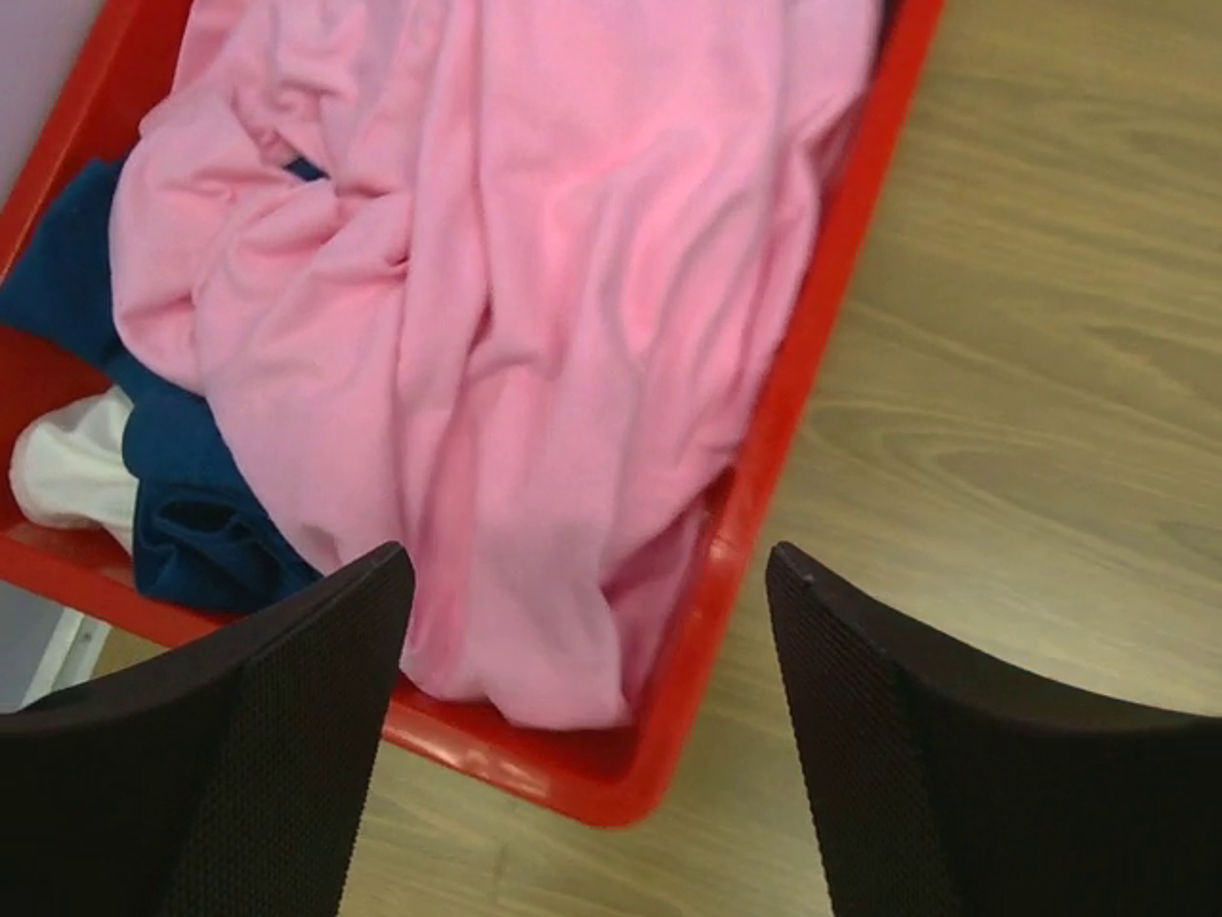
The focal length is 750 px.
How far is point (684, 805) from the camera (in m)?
0.30
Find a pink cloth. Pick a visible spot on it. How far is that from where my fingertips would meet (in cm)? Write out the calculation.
Where the fingertips would meet: pixel (583, 562), depth ≈ 14.9 cm
Pink cloth: pixel (482, 348), depth ≈ 22.6 cm
Ahead = object depth − fingertip depth = 22.6 − 14.9 = 7.7 cm
Right of the fingertips ≈ -3.4 cm
Down from the fingertips ≈ -5.5 cm
Distance = √(ahead² + right² + down²) = √(7.7² + (-3.4)² + (-5.5)²) = 10.1 cm
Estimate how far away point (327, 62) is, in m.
0.26
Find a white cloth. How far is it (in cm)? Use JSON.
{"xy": [69, 478], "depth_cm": 26.8}
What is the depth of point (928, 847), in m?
0.07
